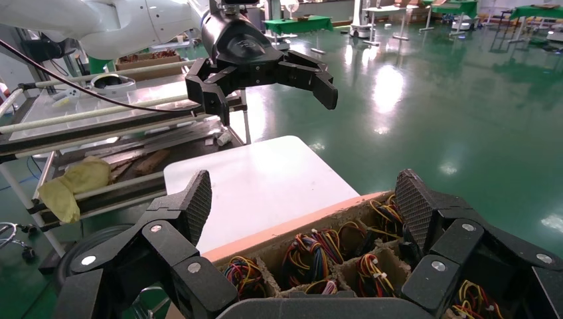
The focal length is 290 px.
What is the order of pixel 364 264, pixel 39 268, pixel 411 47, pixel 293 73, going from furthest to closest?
pixel 411 47
pixel 39 268
pixel 364 264
pixel 293 73

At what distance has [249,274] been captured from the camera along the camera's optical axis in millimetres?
420

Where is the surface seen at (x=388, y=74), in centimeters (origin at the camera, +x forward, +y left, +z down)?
(390.2, -141.9, -118.7)

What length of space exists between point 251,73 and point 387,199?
0.348 meters

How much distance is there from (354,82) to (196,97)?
3.697m

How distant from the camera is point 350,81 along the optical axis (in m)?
3.714

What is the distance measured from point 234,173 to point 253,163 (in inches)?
3.56

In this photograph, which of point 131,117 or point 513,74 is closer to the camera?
point 131,117

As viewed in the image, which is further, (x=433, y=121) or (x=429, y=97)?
(x=429, y=97)

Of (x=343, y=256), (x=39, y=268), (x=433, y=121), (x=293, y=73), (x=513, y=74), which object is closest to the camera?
(x=293, y=73)

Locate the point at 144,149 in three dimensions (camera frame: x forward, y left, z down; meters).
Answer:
(1.771, 0.855, -0.078)

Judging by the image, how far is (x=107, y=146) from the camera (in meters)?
1.818

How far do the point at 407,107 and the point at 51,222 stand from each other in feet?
9.903

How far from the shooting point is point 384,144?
2.406 meters

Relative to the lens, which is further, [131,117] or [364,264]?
[131,117]

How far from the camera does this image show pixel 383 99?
10.526 ft

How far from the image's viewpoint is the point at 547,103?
299.8cm

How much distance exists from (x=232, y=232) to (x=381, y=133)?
2.075 meters

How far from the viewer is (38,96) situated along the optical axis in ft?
5.049

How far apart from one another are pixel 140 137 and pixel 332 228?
178.4cm

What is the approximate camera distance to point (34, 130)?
1169 millimetres

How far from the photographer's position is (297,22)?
15.997 feet

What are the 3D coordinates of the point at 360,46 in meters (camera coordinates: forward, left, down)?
(5.313, -1.419, -2.143)
